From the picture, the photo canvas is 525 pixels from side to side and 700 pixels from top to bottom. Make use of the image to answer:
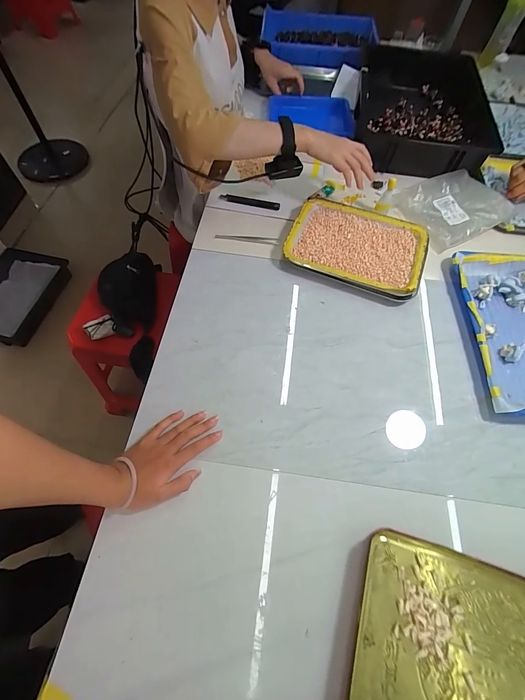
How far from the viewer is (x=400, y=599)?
0.371 meters

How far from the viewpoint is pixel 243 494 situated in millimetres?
436

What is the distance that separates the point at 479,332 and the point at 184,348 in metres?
0.490

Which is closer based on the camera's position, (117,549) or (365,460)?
(117,549)

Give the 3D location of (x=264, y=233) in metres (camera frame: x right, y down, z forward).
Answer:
(0.004, -0.235, 0.649)

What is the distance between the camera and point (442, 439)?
1.567ft

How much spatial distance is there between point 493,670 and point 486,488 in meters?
0.195

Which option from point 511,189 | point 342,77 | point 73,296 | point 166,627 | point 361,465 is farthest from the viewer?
point 73,296

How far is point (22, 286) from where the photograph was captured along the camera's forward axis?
1.449 metres

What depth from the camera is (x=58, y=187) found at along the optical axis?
176.5cm

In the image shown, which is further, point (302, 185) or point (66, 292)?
point (66, 292)

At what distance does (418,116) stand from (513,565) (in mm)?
957

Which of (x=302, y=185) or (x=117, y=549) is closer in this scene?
(x=117, y=549)

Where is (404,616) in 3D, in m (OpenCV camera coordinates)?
(0.161, 0.301, 0.364)

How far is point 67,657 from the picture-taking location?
0.347 m

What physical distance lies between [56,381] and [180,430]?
109.1cm

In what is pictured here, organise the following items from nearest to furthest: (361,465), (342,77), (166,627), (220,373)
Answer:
(166,627) < (361,465) < (220,373) < (342,77)

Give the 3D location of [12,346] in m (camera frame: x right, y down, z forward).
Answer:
(-1.011, -0.012, 1.301)

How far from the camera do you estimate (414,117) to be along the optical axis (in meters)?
0.814

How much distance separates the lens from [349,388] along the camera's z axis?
20.06 inches

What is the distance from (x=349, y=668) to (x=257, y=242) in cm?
64.3

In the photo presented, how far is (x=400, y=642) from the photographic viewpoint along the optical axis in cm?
35.3

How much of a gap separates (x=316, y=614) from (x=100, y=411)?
1.103 m
